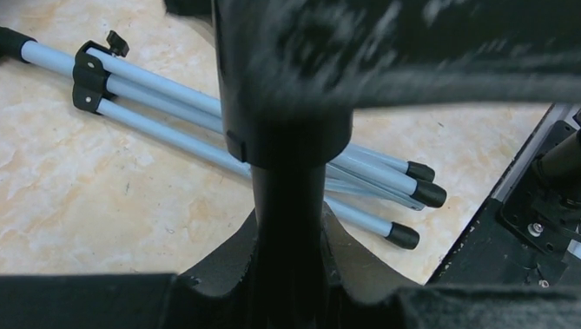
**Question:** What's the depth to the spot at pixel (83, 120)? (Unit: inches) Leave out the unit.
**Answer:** 13.1

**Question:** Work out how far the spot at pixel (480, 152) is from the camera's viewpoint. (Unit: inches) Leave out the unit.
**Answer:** 16.5

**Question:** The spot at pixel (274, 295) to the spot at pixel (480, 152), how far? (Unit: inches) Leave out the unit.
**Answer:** 15.0

